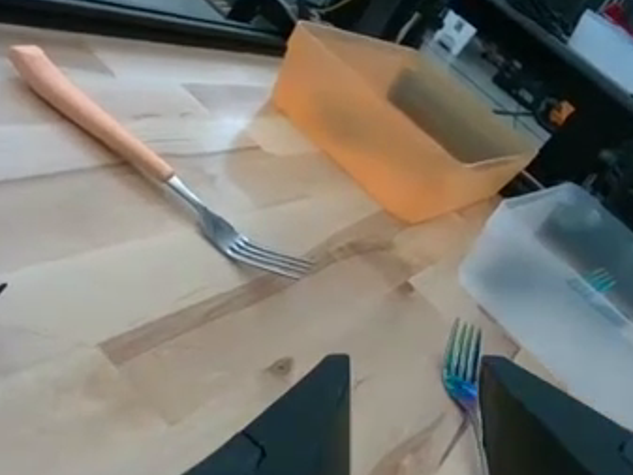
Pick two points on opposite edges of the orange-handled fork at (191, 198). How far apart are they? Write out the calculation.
Real size ≈ 19.4 cm
Opposite edges: (9, 53), (290, 277)
Size in pixels = √((290 - 9)² + (277 - 53)²) = 359 px
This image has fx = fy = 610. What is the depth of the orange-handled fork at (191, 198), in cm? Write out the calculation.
Distance = focal length · real size / size in pixels = 610 · 19.4 / 359 = 33.0 cm
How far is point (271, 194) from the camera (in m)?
0.396
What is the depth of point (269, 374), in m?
0.273
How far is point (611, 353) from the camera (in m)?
0.403
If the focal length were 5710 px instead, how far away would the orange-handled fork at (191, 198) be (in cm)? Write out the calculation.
Distance = focal length · real size / size in pixels = 5710 · 19.4 / 359 = 308.6 cm
